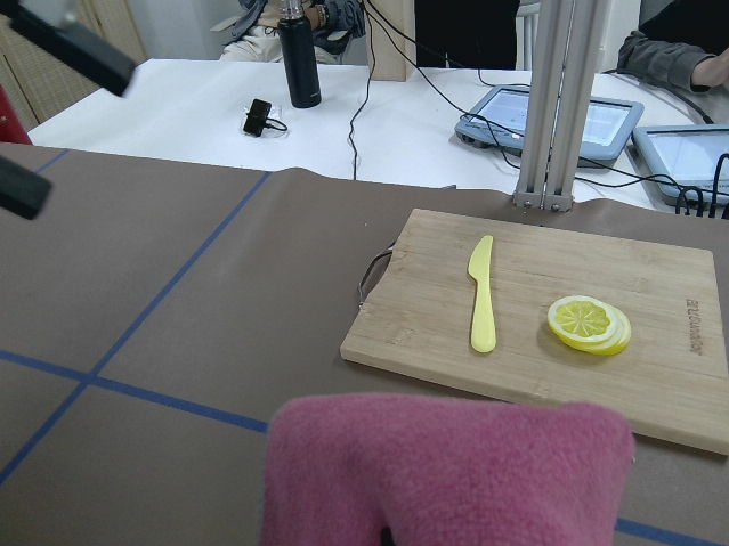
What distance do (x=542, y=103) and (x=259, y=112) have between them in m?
0.702

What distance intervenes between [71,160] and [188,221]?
335 millimetres

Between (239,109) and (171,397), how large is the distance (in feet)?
2.905

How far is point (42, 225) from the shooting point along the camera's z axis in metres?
0.748

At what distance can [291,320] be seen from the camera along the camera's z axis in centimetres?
55.9

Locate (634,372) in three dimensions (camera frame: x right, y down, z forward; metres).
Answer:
(0.231, 0.085, 0.450)

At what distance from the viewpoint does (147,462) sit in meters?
0.450

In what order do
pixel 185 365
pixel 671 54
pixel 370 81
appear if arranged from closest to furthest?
pixel 185 365 → pixel 671 54 → pixel 370 81

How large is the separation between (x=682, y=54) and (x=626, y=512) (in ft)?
3.341

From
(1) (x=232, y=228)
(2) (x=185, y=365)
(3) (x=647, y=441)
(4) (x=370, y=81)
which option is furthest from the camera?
(4) (x=370, y=81)

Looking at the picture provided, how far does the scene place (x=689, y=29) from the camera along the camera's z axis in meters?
1.093

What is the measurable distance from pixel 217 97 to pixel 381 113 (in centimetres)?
43.5

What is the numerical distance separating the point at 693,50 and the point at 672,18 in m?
0.112

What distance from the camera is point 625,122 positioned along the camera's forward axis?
953 mm

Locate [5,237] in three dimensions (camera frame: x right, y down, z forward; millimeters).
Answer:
(-501, -49, 735)

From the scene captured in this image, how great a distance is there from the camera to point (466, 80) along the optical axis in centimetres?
123.7

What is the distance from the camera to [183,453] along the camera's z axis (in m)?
0.453

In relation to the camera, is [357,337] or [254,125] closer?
[357,337]

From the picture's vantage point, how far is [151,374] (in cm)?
52.3

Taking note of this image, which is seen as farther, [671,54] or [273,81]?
[273,81]

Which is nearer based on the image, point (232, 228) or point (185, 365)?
point (185, 365)

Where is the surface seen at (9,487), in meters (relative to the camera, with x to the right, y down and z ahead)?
(-0.300, 0.181, 0.445)

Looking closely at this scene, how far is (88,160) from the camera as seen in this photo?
889mm
